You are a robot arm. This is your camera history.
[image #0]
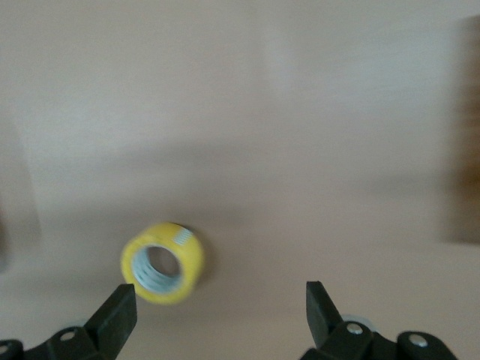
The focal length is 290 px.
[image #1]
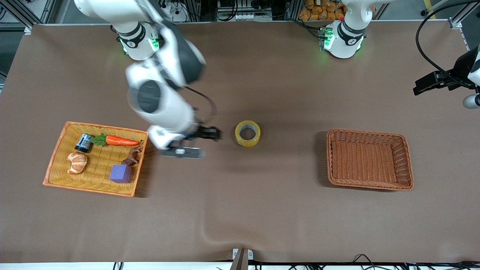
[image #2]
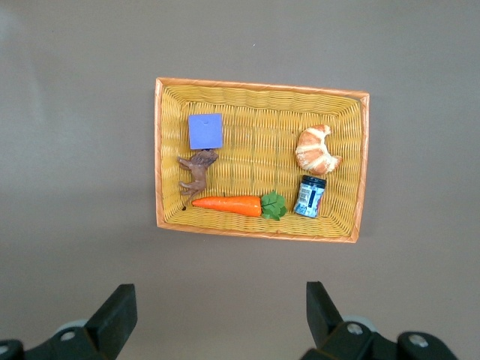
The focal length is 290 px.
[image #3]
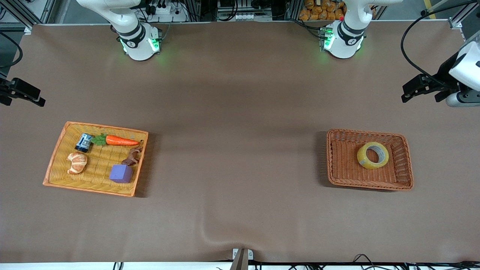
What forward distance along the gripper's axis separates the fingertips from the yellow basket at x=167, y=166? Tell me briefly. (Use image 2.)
Around 40.0 cm to go.

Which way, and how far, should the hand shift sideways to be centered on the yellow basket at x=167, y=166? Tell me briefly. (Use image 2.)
Close to 12.7 cm to the left.

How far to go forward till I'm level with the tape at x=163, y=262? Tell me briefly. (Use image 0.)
About 25.4 cm.

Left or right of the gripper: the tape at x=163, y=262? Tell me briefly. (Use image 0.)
Left, as far as I can tell.

